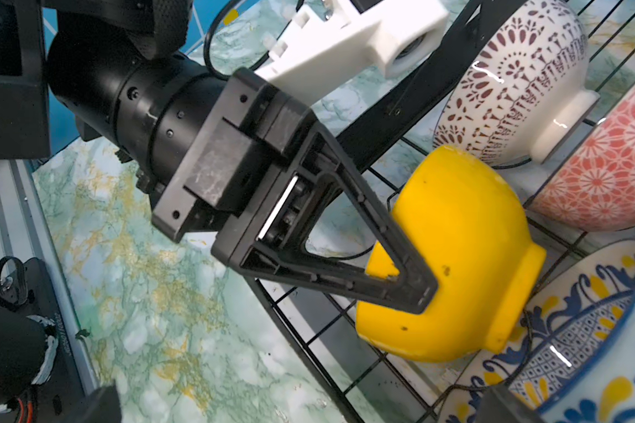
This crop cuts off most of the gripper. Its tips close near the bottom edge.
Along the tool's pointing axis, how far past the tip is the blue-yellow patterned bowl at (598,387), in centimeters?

about 1.5 cm

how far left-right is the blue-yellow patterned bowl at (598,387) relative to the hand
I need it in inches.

right 3.7 in

